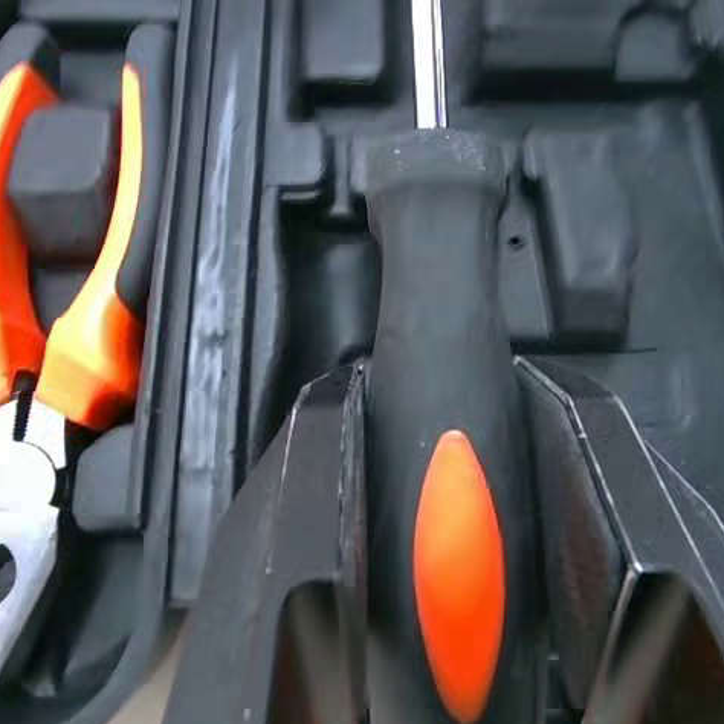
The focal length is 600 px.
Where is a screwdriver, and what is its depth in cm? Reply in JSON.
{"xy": [454, 604], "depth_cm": 7.0}
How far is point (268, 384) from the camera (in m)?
0.120
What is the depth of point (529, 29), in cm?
14.2
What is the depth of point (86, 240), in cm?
14.0
